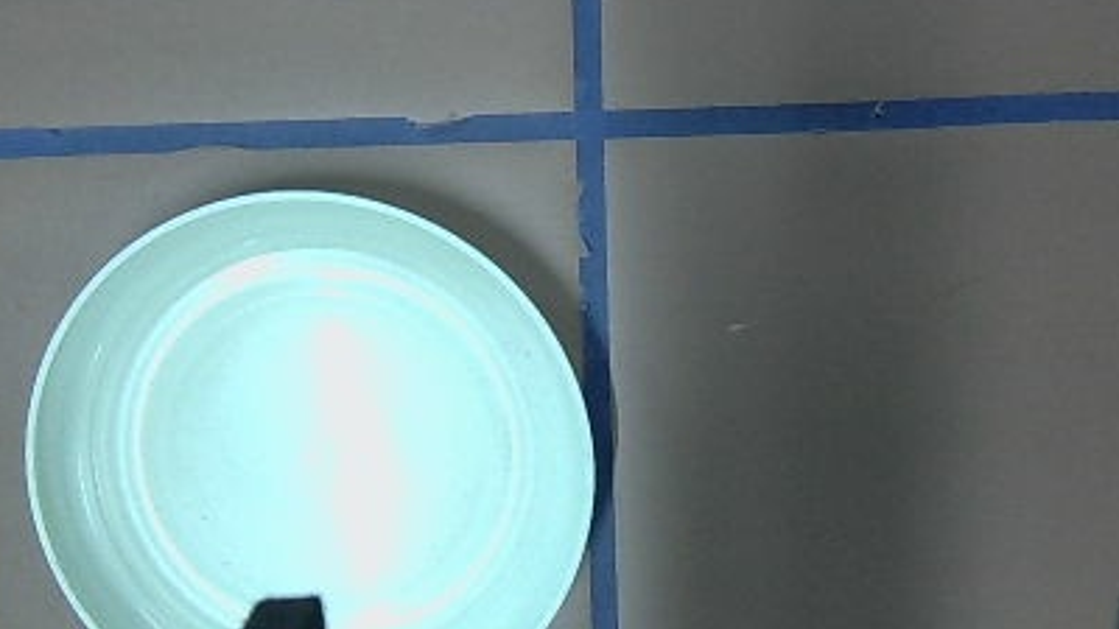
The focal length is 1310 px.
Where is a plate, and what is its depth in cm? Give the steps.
Pixel: (300, 395)
Endpoints: (33, 405), (587, 513)
Size in the image = √((587 - 33)² + (513 - 405)²) = 564 px
Real size ≈ 19.7 cm
Distance from the camera = focal length · real size / size in the image = 1310 · 19.7 / 564 = 45.8 cm
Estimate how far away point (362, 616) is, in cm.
48.0
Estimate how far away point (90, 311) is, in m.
0.449
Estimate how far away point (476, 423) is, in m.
0.465
